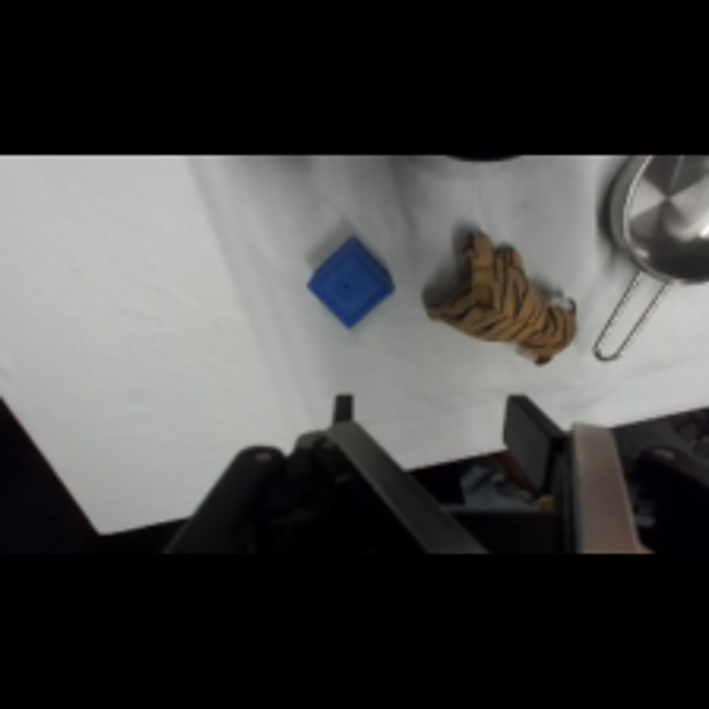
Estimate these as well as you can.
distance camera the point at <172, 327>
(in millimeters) 404
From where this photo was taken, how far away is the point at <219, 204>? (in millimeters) 356
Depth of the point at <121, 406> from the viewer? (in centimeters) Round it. 44
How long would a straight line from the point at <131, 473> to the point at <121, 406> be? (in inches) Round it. 4
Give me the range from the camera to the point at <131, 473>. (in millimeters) 482
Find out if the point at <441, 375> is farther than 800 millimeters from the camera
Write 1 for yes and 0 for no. 0
